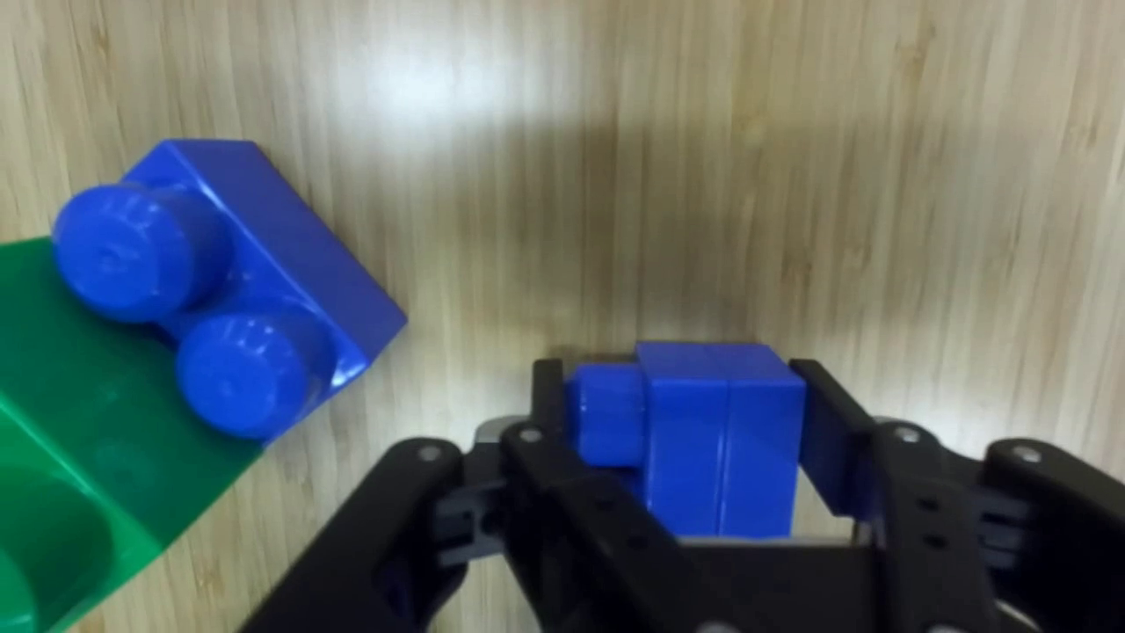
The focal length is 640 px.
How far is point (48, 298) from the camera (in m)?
0.12
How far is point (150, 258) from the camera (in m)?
0.12
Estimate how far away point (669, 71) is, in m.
0.16
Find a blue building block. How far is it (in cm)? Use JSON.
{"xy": [197, 251], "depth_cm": 12.4}
